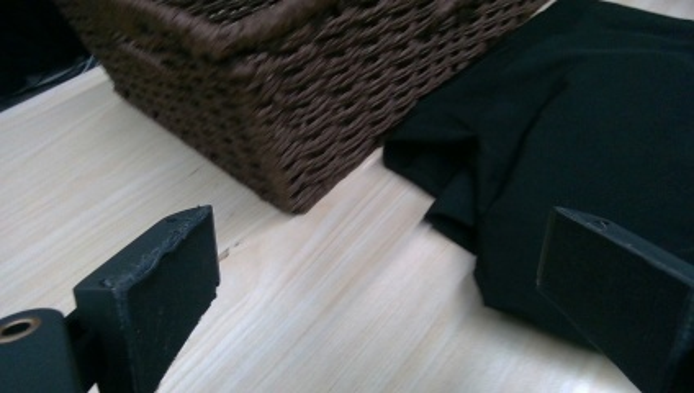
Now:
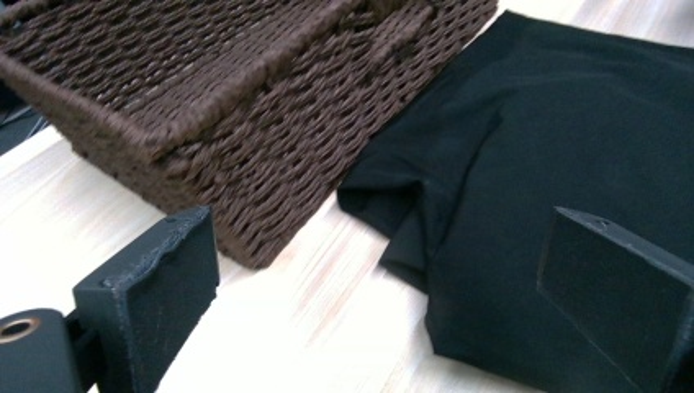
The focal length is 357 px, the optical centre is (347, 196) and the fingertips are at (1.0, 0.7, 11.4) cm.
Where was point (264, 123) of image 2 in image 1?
[328, 50]
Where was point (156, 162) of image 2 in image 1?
[222, 62]
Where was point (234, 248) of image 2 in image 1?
[278, 182]
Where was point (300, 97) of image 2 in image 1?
[364, 32]
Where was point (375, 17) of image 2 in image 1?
out of view
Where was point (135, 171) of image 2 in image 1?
[181, 101]
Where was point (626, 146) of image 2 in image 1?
out of view
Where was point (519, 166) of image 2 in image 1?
[583, 130]
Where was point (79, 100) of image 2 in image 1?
[145, 3]
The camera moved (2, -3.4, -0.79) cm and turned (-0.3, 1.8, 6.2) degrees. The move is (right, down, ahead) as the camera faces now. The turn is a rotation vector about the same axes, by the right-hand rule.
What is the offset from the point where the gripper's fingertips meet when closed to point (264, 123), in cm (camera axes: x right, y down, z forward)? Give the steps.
Same point in image 1: (328, 50)
Lens distortion: small
Without the rotation = (328, 50) rotated by (0.3, -1.8, -6.2) degrees = (301, 51)
Shift in y = 51 − 123 = -72 px
Pixels from centre = 51 − 196 = -145 px
Depth = (focal length × move down − pixels from centre × move ahead) ÷ shift = (357 × (-3.4) − (-145) × (-0.79)) ÷ (-72) = (-1213.8 − 114.55) ÷ (-72) = -1328.35 ÷ (-72) = 18.4 cm
Right of the camera = (x − centre x) × depth ÷ focal length = (264 − 347) × 18.4 ÷ 357 = -4.3 cm
Down from the camera = (y − centre y) × depth ÷ focal length = (123 − 196) × 18.4 ÷ 357 = -3.8 cm
From the fingertips = (right, down, depth) − fingertips = (-4.3, -3.8, 18.4) − (1.0, 0.7, 11.4) = (-5.3, -4.5, 7.0) cm
Is that point where the fingertips would close? no
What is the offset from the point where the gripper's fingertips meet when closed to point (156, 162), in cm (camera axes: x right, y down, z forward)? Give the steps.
Same point in image 1: (222, 62)
Lens distortion: small
Without the rotation = (222, 62) rotated by (0.3, -1.8, -6.2) degrees = (195, 73)
Shift in y = 73 − 162 = -89 px
Pixels from centre = 73 − 196 = -123 px
Depth = (focal length × move down − pixels from centre × move ahead) ÷ shift = (357 × (-3.4) − (-123) × (-0.79)) ÷ (-89) = (-1213.8 − 97.17) ÷ (-89) = -1310.97 ÷ (-89) = 14.7 cm
Right of the camera = (x − centre x) × depth ÷ focal length = (156 − 347) × 14.7 ÷ 357 = -7.9 cm
Down from the camera = (y − centre y) × depth ÷ focal length = (162 − 196) × 14.7 ÷ 357 = -1.4 cm
From the fingertips = (right, down, depth) − fingertips = (-7.9, -1.4, 14.7) − (1.0, 0.7, 11.4) = (-8.9, -2.1, 3.3) cm
Is that point where the fingertips would close? no
